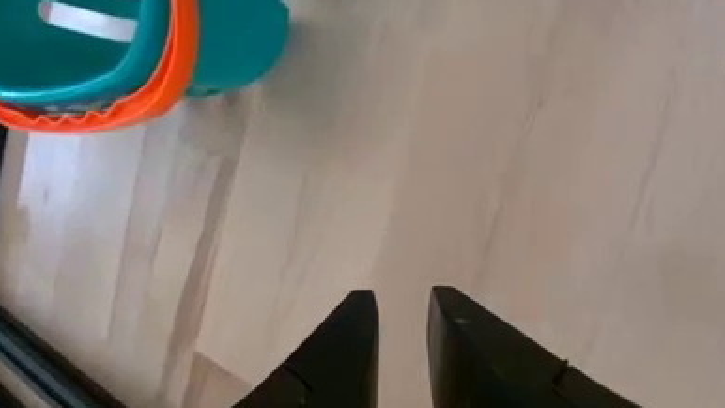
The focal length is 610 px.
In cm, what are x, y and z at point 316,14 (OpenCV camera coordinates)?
(-2.2, -9.0, 29.1)

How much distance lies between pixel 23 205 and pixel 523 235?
1.201 ft

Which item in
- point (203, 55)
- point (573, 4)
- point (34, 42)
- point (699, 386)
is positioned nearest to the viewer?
point (699, 386)

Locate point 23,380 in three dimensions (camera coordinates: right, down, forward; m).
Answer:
(-0.225, 0.117, 0.389)

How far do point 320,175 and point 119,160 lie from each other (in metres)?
0.156

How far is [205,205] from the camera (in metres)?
0.328

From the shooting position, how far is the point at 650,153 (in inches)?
8.36

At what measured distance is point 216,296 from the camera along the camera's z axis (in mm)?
322

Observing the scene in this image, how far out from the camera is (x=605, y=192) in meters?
0.220

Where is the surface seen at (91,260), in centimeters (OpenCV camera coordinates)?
(-17.6, 3.7, 38.4)

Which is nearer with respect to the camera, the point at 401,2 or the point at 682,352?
the point at 682,352

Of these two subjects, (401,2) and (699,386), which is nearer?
(699,386)

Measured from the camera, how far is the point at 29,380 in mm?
384

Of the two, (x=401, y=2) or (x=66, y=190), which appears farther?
(x=66, y=190)

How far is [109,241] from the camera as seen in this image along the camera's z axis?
37.5 cm

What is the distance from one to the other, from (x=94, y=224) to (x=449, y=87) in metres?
0.253

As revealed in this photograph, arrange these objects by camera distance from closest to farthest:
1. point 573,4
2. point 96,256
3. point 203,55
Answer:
point 573,4
point 203,55
point 96,256

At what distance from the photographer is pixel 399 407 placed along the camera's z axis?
0.858 feet

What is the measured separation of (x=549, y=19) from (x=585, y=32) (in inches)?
0.58

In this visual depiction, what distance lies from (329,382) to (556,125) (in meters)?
0.183

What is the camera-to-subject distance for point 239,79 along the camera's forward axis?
0.930 ft

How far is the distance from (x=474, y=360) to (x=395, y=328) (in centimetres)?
19.0

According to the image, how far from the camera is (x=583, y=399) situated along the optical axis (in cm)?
6.6
